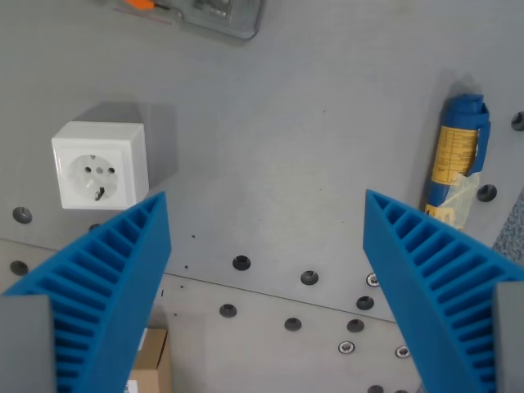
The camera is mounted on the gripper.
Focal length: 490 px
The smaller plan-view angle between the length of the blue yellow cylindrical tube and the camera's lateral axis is 86 deg.
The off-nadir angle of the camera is 25 deg.
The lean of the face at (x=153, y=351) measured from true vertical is 1 deg.
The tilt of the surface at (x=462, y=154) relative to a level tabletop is 12 deg.
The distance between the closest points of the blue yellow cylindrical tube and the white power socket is 247 mm.
